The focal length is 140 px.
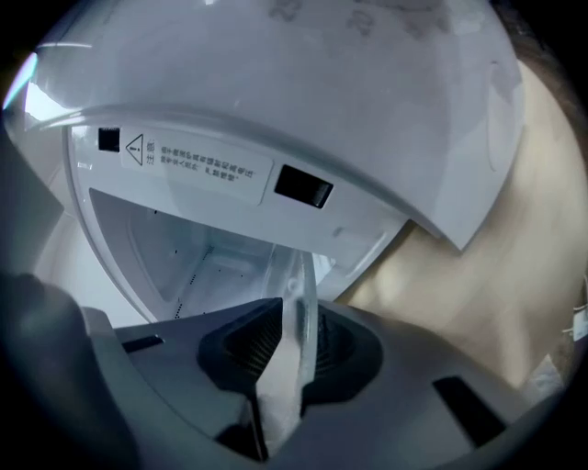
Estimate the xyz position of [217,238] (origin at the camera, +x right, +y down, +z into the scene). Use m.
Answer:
(-0.224, 0.022, 0.373)

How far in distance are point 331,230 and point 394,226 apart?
4.1 centimetres

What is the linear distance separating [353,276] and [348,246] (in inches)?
1.40

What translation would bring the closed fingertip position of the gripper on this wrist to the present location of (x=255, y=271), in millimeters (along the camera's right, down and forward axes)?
(-108, 68, 289)

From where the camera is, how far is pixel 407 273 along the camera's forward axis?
8.4 centimetres

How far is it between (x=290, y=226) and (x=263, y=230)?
14mm

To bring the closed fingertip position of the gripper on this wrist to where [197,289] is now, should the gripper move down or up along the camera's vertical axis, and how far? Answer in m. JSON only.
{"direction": "down", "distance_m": 0.090}

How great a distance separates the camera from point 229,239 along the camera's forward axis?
0.380m

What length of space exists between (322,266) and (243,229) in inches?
2.54

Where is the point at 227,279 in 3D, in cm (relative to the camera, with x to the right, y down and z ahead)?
(-18.4, 13.5, 34.9)

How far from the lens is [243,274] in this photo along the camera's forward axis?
380 millimetres

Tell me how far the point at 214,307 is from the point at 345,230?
13.53 inches

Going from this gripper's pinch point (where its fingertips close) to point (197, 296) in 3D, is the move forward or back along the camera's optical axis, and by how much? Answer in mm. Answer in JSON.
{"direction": "forward", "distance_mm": 164}

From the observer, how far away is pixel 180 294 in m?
0.246

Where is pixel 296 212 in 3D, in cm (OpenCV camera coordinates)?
(0.1, -0.8, 6.5)

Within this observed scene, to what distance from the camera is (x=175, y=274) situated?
25.1 centimetres

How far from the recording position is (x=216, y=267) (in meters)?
0.358

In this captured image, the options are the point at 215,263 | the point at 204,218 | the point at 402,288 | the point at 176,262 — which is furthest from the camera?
the point at 215,263

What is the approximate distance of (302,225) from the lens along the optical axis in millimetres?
69

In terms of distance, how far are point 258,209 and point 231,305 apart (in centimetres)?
33.1

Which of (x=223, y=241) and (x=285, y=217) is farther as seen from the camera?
(x=223, y=241)

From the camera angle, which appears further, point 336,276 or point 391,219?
point 336,276

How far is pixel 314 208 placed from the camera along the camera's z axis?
64 mm

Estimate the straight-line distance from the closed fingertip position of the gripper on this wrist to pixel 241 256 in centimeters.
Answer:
34.0

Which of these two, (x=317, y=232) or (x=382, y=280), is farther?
(x=382, y=280)

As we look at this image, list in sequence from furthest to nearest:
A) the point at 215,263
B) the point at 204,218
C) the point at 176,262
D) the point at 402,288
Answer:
the point at 215,263, the point at 176,262, the point at 402,288, the point at 204,218

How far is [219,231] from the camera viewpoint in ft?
1.185
